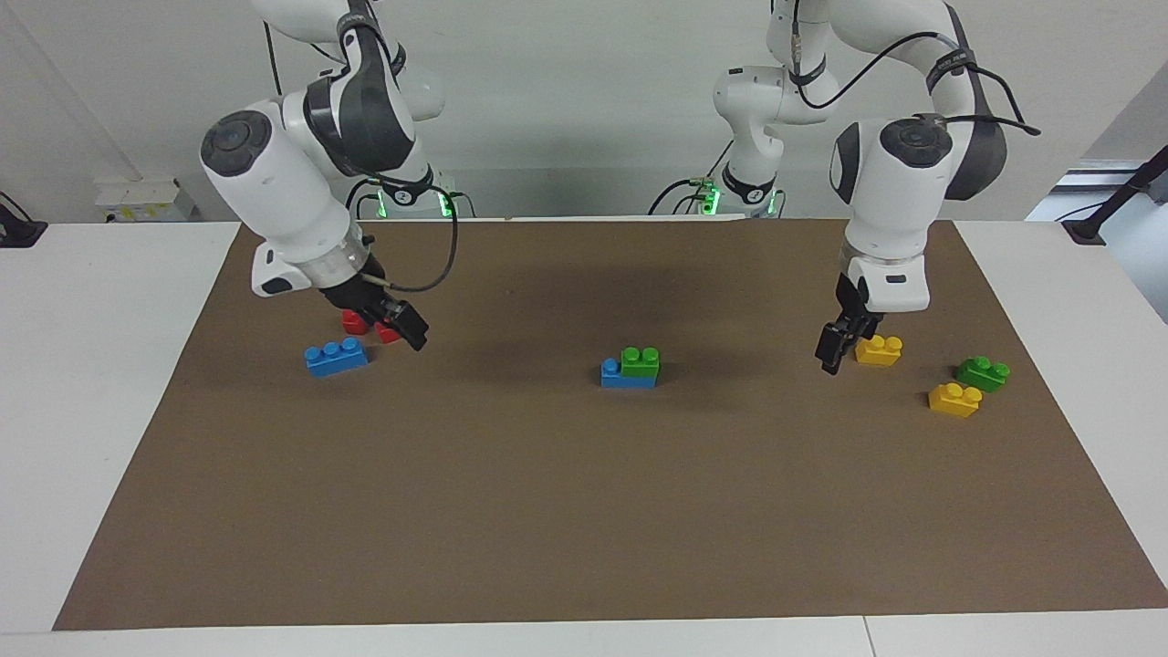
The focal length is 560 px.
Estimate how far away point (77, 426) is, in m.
0.94
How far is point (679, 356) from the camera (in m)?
1.04
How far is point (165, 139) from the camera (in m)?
1.74
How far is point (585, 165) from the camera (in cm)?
190.5
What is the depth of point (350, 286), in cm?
64.2
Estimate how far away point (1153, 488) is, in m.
0.92
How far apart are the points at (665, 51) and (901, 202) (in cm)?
120.5
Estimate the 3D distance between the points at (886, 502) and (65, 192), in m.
2.51
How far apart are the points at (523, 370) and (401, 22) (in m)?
1.08
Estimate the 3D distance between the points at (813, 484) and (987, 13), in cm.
149.1
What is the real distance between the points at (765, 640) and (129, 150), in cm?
218.0
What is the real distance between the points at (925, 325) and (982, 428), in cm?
21.9
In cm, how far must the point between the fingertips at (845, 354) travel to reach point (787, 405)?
19.3
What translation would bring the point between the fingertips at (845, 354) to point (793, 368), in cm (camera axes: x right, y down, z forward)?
0.1, 3.5, 20.6
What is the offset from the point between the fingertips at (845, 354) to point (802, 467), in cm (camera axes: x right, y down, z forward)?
-2.4, 19.0, 10.0
